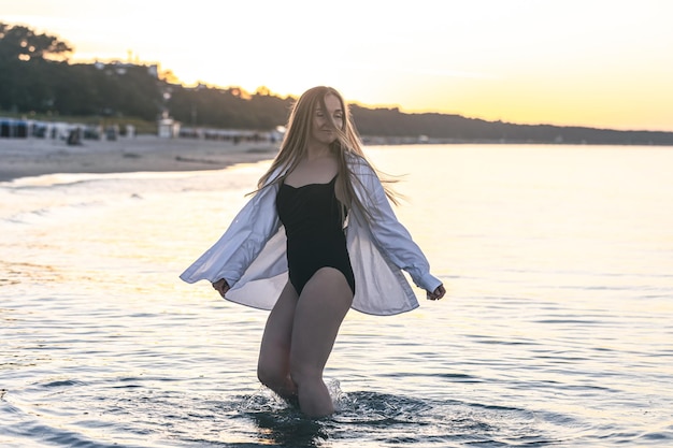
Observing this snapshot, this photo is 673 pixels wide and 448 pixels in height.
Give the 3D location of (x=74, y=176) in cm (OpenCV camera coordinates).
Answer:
(-942, -170, 3812)

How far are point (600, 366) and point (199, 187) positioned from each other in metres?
30.8

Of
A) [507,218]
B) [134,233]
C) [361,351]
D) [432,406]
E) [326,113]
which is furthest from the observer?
[507,218]

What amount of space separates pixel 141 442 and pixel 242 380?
5.96 ft

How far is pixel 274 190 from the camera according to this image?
6121 mm

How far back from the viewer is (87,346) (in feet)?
29.1

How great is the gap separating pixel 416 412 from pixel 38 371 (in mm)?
2850

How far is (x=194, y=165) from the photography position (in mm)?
60938

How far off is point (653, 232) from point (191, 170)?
34.3m

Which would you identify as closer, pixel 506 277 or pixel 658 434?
pixel 658 434

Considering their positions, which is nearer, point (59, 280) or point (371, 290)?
point (371, 290)

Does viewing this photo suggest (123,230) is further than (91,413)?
Yes

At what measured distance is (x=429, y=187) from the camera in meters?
47.8

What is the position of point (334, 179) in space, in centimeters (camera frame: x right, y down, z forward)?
(-1, -25, 596)

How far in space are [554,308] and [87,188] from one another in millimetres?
22074

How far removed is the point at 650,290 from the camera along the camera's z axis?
13.7 m

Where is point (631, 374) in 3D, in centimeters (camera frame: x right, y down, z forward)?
(231, 118, 828)

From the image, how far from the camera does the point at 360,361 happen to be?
28.5 ft

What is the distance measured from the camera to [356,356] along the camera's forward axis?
8.92 meters

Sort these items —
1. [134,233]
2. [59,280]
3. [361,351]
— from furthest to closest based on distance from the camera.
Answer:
1. [134,233]
2. [59,280]
3. [361,351]

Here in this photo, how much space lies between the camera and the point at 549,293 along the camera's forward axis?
1316 centimetres

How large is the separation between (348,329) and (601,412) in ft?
12.0

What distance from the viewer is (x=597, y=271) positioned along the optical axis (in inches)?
624
